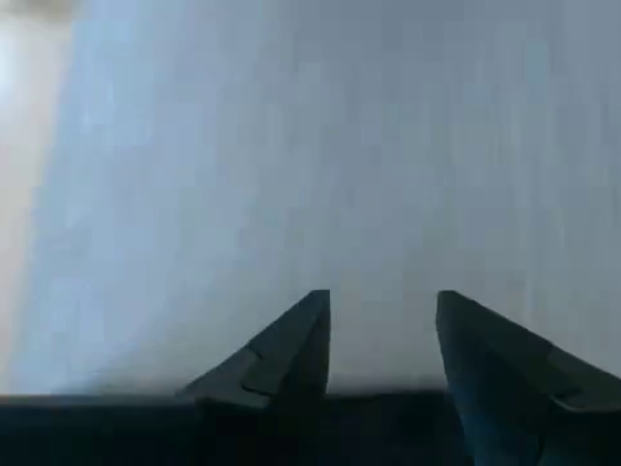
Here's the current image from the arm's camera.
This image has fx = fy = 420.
Q: How much distance separates the camera from the point at 73,105?
[A] 247 mm
[B] 174 mm
[C] 351 mm
A: A
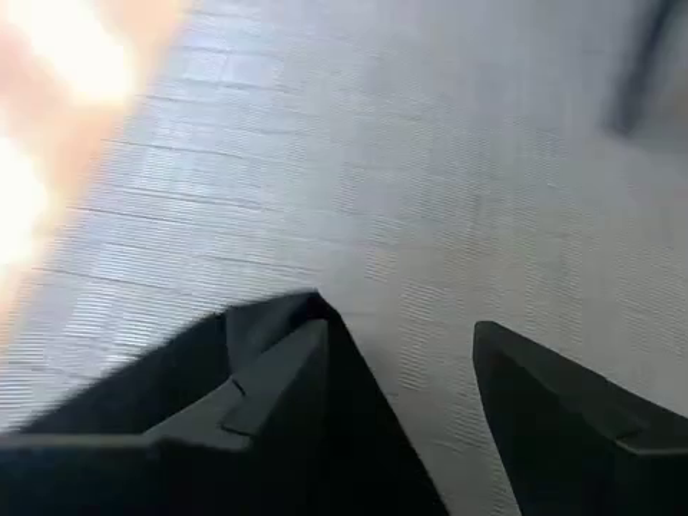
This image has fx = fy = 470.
Q: How much distance separates the camera from the point at 287,83?
[A] 1957 mm
[B] 895 mm
[C] 187 mm
[D] 410 mm
A: C
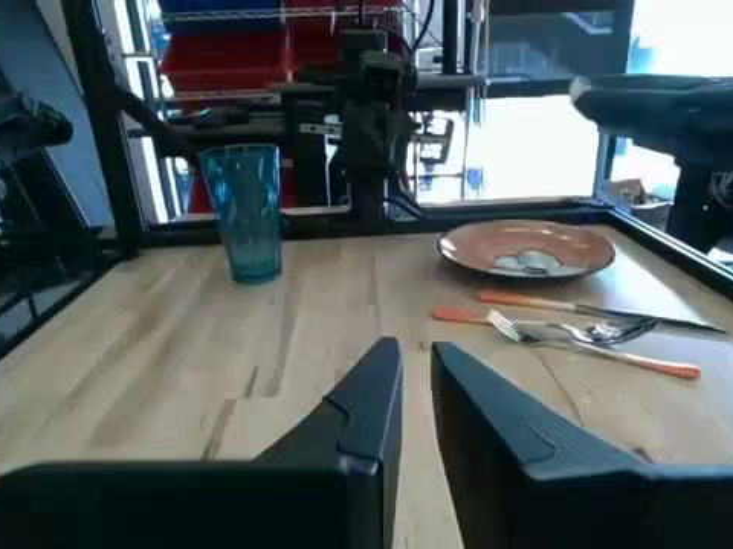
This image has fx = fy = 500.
Q: How much distance separates the camera from the point at 591,328?
[A] 460 mm
[B] 217 mm
[C] 2064 mm
[D] 974 mm
A: A
